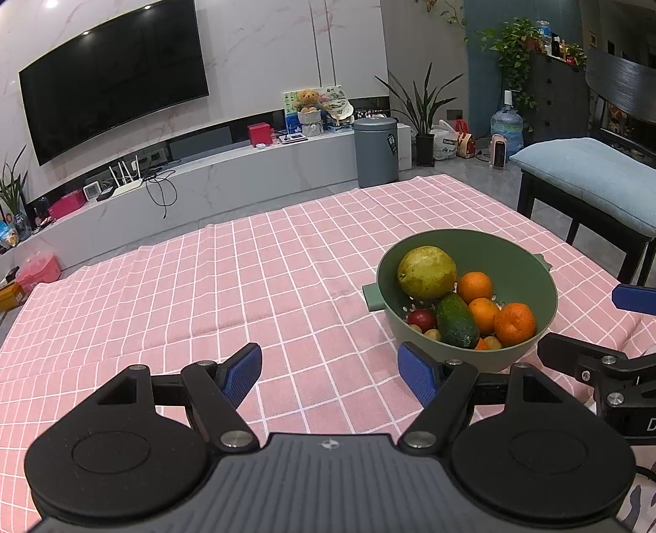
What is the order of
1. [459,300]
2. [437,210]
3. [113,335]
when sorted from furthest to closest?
[437,210]
[113,335]
[459,300]

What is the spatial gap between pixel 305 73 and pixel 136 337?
1873mm

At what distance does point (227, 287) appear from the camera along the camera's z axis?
0.46 meters

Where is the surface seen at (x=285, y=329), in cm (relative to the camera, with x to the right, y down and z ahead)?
(-5.2, 7.8, 37.6)

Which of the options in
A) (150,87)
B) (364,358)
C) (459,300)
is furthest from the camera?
(150,87)

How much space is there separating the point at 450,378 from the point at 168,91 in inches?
76.78

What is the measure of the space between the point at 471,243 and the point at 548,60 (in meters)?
2.82

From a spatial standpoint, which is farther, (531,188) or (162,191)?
(162,191)

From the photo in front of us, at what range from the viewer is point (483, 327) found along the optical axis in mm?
304

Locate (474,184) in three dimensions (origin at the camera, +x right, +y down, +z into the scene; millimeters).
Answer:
(915, -516, 1752)

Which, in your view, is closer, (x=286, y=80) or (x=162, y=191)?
(x=162, y=191)

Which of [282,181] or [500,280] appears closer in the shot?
[500,280]

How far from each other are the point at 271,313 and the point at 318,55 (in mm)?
1886

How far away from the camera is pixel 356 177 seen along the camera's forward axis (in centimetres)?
189.8

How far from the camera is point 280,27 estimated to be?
4.883 ft

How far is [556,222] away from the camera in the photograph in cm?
127.4

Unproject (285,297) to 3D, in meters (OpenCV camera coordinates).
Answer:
(-0.059, 0.043, 0.427)

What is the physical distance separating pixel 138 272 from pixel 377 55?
202.1 centimetres

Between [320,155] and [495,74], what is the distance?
178.8 cm

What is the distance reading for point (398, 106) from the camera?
1.98 metres

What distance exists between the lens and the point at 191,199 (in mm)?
1642

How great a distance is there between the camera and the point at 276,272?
0.48m

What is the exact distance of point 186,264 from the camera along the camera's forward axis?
21.13 inches
